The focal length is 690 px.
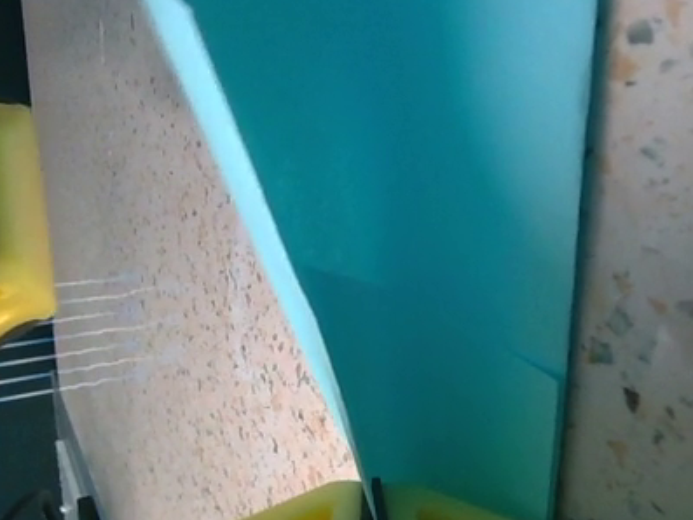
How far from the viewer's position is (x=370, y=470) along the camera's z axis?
0.098m

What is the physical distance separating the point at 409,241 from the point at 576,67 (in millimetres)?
31

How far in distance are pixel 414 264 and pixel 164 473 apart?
21.6cm

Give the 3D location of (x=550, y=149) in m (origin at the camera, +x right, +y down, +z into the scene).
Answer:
(0.022, -0.012, 0.072)

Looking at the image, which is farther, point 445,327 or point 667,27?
point 445,327

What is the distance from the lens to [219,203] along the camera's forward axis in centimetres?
17.5

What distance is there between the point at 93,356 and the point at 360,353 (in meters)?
0.363

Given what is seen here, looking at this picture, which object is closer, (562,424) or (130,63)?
(562,424)

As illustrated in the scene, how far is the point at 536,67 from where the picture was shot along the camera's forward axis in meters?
0.072

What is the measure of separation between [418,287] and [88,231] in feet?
1.066

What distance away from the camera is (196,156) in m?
0.187

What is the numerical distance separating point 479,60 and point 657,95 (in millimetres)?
22

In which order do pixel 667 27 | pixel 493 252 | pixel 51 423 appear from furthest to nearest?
pixel 51 423 → pixel 493 252 → pixel 667 27

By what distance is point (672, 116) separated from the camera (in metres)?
0.060

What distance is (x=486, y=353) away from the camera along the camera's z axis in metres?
0.083

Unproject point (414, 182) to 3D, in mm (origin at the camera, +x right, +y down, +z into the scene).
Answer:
(9, -10, 87)

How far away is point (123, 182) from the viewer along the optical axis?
28.0 centimetres

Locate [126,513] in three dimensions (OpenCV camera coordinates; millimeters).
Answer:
(-119, 137, 370)

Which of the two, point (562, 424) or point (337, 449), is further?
point (337, 449)

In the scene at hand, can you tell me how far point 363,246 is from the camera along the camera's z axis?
0.093 metres

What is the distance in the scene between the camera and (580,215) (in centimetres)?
7.1

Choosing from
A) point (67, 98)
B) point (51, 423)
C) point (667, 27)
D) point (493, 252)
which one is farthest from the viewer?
point (51, 423)
